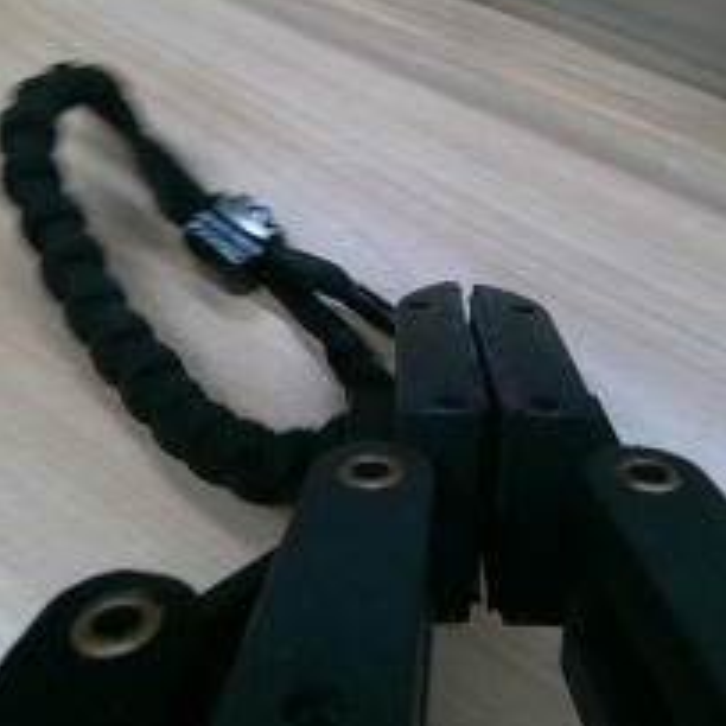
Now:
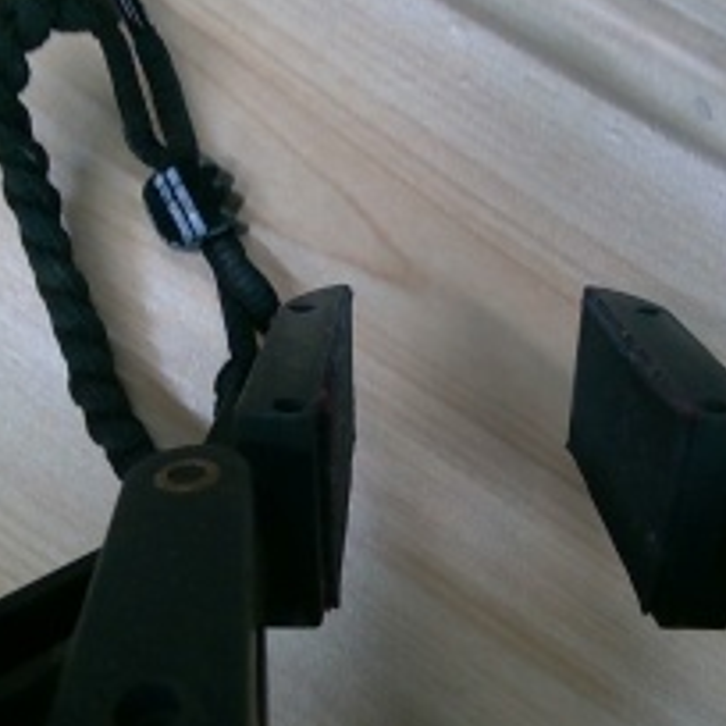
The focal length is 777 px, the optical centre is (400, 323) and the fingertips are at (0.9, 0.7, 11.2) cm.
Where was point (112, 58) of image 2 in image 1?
[126, 131]
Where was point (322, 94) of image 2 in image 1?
[332, 152]
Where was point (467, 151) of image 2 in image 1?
[470, 193]
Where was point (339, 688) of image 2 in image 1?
out of view
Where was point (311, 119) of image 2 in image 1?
[322, 171]
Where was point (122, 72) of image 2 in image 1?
[137, 140]
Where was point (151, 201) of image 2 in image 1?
[189, 239]
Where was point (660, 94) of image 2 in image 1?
[636, 153]
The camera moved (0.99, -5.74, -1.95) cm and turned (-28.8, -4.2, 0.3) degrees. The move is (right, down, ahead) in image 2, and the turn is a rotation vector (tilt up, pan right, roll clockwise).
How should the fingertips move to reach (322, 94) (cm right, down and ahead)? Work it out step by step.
In image 1: (332, 152)
Lens distortion: small
Corrected for the turn = (332, 152) rotated by (28.8, 4.2, -0.3) degrees = (376, -355)
Disparity in y = -355 - 94 = -449 px
Pixels from centre = -355 - 323 = -678 px
Depth = (focal length * move down - pixels from centre * move ahead) / disparity = (777 * (-5.74) - (-678) * (-1.95)) / (-449) = (-4459.98 - 1322.1) / (-449) = -5782.08 / (-449) = 12.9 cm
Right of the camera = (x - centre x) * depth / focal length = (322 - 400) * 12.9 / 777 = -1.3 cm
Down from the camera = (y - centre y) * depth / focal length = (94 - 323) * 12.9 / 777 = -3.8 cm
Offset = (right, down, depth) - fingertips = (-1.3, -3.8, 12.9) - (0.9, 0.7, 11.2) = (-2.2, -4.5, 1.7) cm
If I closed now, would that point be between the fingertips? no
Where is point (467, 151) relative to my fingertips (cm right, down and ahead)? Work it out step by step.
In image 1: (470, 193)
Lens distortion: small
Corrected for the turn = (470, 193) rotated by (28.8, 4.2, -0.3) degrees = (553, -296)
Disparity in y = -296 - 151 = -447 px
Pixels from centre = -296 - 323 = -619 px
Depth = (focal length * move down - pixels from centre * move ahead) / disparity = (777 * (-5.74) - (-619) * (-1.95)) / (-447) = (-4459.98 - 1207.05) / (-447) = -5667.03 / (-447) = 12.7 cm
Right of the camera = (x - centre x) * depth / focal length = (467 - 400) * 12.7 / 777 = 1.1 cm
Down from the camera = (y - centre y) * depth / focal length = (151 - 323) * 12.7 / 777 = -2.8 cm
Offset = (right, down, depth) - fingertips = (1.1, -2.8, 12.7) - (0.9, 0.7, 11.2) = (0.2, -3.5, 1.5) cm
If I closed now, would that point be between the fingertips? no
